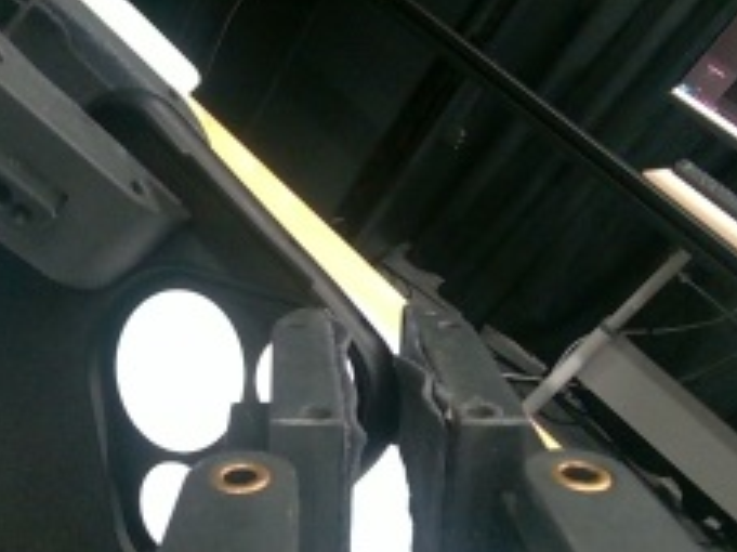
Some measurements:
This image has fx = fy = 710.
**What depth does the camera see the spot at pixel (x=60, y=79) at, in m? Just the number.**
0.10

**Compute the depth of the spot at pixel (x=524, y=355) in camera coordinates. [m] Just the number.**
2.23

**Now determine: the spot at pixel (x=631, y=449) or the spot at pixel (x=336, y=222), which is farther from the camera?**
spot at pixel (x=631, y=449)

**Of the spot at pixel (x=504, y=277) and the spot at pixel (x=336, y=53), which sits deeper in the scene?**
spot at pixel (x=504, y=277)

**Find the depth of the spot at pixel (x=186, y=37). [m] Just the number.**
1.53

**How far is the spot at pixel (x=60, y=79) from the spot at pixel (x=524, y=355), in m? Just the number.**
2.21

